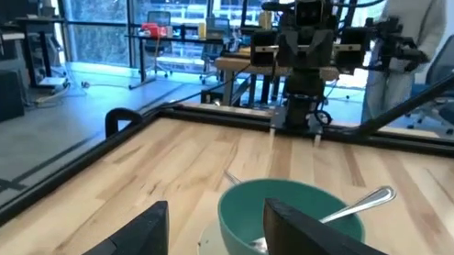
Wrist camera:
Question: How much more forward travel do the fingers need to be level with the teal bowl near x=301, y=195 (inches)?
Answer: Approximately 9.4 in.

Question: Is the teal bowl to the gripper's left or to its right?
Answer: My answer: right.

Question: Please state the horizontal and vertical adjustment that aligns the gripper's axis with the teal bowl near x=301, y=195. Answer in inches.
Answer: Move the gripper 5.2 in right and 4.5 in down.

